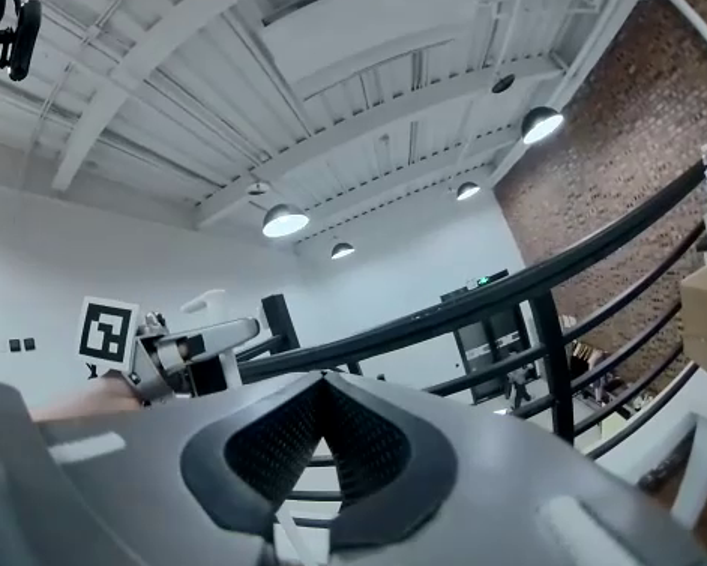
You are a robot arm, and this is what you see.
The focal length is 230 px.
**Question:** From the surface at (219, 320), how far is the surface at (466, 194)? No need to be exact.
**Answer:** Approximately 5.1 m.

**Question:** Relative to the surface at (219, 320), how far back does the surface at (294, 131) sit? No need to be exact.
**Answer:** Around 1.9 m deeper.

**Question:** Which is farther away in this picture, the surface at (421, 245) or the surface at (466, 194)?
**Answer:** The surface at (421, 245) is deeper.

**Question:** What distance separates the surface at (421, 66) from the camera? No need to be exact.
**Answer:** Estimated at 1.8 m.

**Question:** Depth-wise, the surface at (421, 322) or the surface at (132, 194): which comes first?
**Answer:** The surface at (421, 322) is in front.

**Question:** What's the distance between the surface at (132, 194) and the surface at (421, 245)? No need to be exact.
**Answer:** I'd say 5.7 m.

